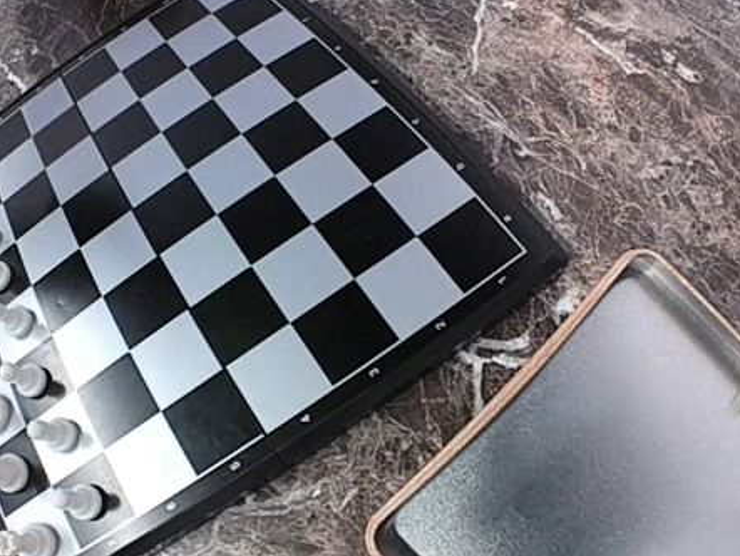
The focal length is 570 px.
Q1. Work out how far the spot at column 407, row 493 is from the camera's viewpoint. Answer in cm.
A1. Looks like 20.7cm.

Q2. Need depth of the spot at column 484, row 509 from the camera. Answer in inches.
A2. Roughly 8.2in from the viewpoint.

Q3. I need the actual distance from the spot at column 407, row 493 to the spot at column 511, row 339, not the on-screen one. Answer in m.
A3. Approximately 0.077m.

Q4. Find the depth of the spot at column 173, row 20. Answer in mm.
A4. Somewhere near 307mm.

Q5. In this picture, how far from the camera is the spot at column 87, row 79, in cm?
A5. It's roughly 29.7cm from the lens.

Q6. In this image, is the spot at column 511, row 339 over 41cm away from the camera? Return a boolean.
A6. False

